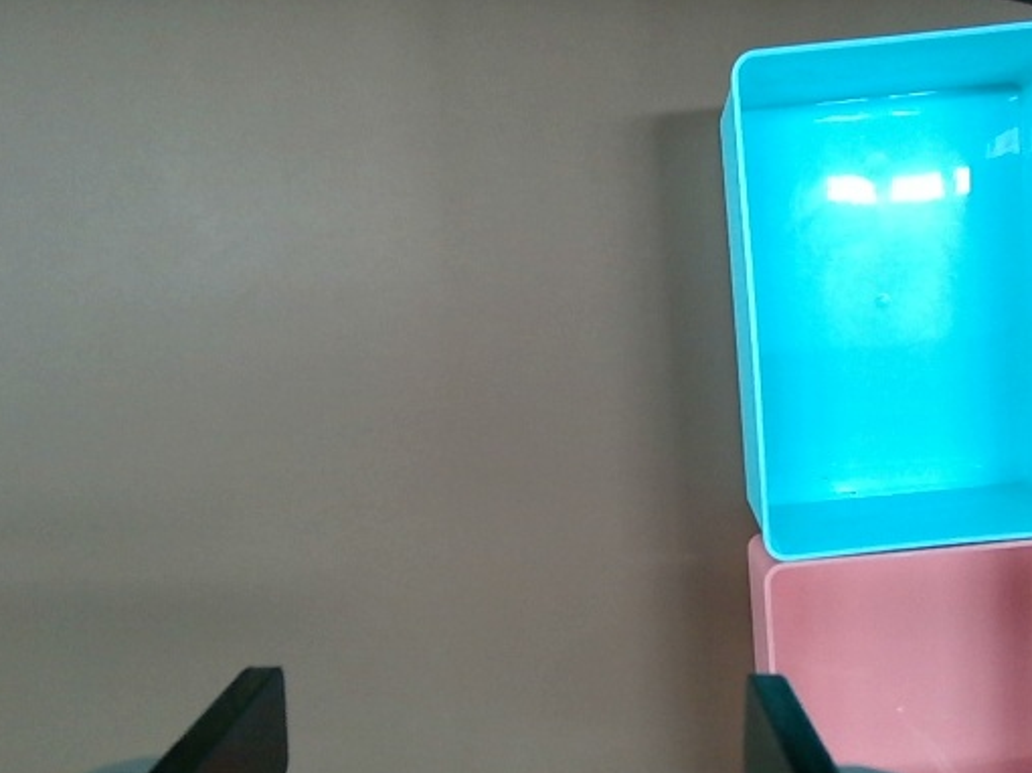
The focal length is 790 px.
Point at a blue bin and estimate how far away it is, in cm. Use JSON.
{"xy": [929, 185], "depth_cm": 58.0}
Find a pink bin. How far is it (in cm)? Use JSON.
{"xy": [966, 670], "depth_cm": 62.3}
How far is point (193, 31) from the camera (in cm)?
57.2
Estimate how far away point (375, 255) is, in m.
0.590
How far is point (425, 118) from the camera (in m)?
0.577
